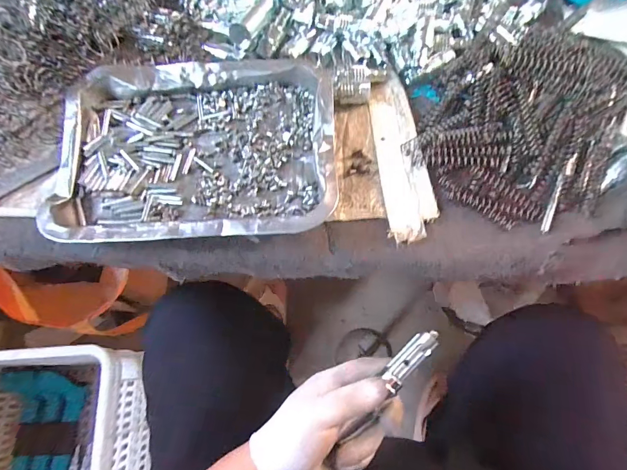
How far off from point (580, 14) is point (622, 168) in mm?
218

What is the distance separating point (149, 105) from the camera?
1.175 ft

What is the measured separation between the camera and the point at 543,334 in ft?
1.539

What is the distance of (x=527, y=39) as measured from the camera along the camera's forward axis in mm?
356

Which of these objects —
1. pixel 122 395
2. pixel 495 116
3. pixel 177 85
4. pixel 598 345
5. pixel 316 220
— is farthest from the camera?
pixel 122 395

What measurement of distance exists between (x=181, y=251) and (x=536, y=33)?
1.353 ft

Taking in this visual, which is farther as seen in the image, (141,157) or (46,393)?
(46,393)

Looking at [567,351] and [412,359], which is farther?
[567,351]

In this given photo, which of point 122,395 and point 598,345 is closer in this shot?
point 598,345

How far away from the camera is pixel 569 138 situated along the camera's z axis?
0.311 meters

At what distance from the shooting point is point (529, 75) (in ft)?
1.081

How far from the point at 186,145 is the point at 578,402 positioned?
538 millimetres

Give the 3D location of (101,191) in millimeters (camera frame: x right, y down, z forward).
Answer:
(-193, -39, 318)

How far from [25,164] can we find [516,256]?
46.7 centimetres

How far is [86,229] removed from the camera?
291 mm

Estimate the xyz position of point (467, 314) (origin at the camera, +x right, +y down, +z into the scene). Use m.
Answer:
(0.342, 0.177, 0.776)

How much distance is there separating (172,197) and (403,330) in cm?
72.8

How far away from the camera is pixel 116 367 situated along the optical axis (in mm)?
585

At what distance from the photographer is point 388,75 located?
369mm

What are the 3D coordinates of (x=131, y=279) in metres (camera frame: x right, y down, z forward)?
(-0.366, 0.091, 0.704)

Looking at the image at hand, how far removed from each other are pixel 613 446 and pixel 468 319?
1.267 ft

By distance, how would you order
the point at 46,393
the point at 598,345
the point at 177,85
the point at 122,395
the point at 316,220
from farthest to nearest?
1. the point at 46,393
2. the point at 122,395
3. the point at 598,345
4. the point at 177,85
5. the point at 316,220

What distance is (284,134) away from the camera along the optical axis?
1.103 feet
